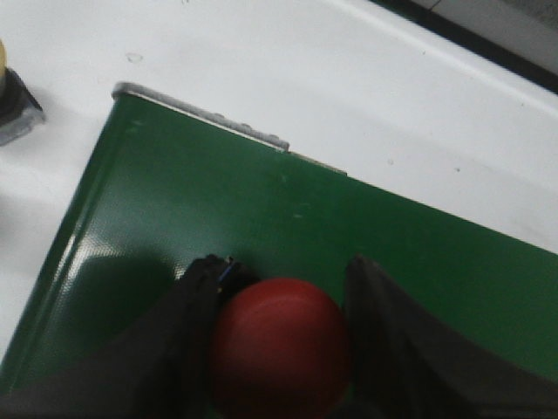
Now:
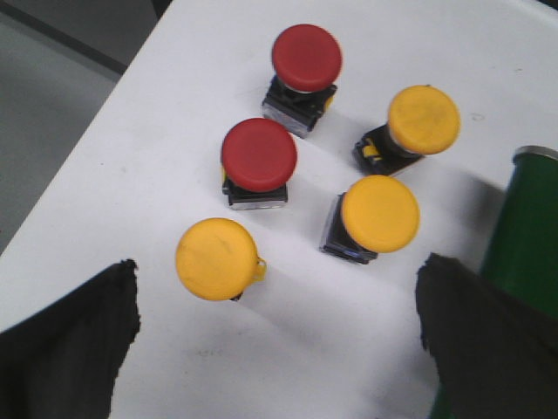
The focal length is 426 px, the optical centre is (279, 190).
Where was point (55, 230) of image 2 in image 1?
out of view
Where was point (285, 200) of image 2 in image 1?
out of view
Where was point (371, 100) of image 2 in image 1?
out of view
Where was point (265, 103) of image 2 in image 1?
out of view
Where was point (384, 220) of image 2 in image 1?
out of view
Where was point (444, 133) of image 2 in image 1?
out of view
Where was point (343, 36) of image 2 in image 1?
out of view
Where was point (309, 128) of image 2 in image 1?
out of view
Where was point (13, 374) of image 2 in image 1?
on the gripper
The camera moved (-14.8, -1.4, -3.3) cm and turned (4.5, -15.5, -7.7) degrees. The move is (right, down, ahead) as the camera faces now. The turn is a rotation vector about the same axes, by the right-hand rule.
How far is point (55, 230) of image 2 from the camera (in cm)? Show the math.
In image 1: out of view, so can't triangulate
Depth by eye ≈ 26.8 cm
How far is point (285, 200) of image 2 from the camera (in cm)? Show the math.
In image 1: out of view, so can't triangulate
Depth by eye ≈ 25.6 cm
